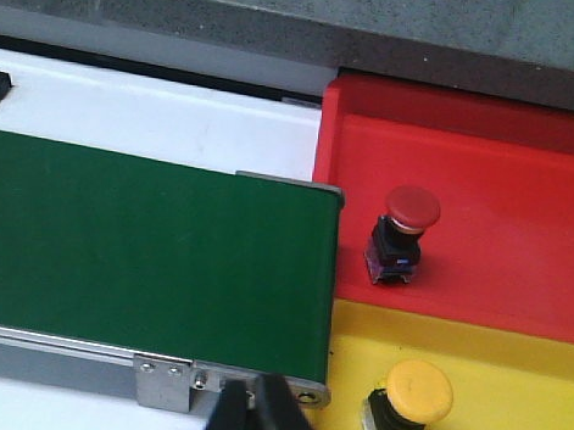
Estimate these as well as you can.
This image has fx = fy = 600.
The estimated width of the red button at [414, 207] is 35 mm.
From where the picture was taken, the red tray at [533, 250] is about 500 mm away.
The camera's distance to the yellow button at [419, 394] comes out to 333 mm.
